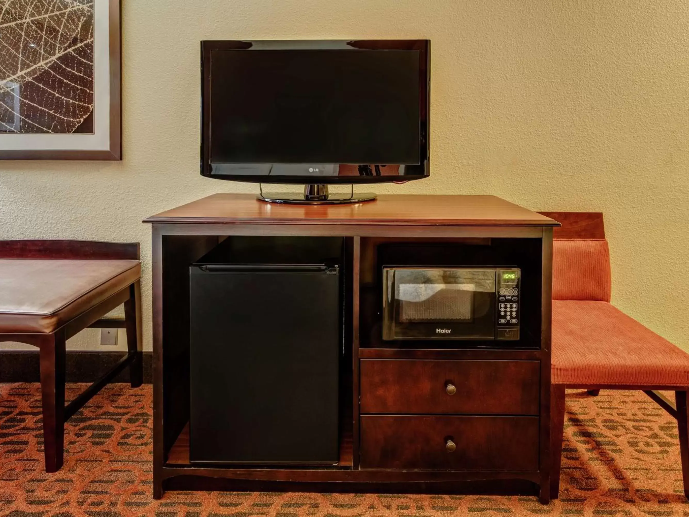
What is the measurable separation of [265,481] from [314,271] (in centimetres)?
60

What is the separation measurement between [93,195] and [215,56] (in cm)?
76

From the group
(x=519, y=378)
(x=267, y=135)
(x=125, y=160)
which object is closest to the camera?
(x=519, y=378)

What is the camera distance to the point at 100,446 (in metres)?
1.69

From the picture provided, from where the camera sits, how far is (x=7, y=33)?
6.45 feet

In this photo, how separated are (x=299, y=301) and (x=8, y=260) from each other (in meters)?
1.18

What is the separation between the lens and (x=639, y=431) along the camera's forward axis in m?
1.76

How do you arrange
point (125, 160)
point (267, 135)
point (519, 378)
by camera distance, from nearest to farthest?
point (519, 378), point (267, 135), point (125, 160)

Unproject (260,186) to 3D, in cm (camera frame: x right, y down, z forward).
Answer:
(-30, -26, 196)

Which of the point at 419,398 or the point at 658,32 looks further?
the point at 658,32

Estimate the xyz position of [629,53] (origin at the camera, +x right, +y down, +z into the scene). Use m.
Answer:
(1.01, -0.72, 1.91)

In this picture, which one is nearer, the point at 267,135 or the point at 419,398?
the point at 419,398

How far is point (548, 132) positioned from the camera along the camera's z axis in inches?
77.3

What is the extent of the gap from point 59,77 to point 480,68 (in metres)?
1.50

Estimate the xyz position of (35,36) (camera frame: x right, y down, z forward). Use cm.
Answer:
(-109, -79, 196)

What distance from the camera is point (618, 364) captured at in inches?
52.7

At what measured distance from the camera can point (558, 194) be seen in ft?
6.52

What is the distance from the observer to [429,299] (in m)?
1.42

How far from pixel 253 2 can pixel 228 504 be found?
1.64 meters

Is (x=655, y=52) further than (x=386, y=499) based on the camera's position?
Yes

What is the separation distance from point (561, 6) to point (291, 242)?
1.26m

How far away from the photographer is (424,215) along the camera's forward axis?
1.41 metres

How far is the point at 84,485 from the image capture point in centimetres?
149
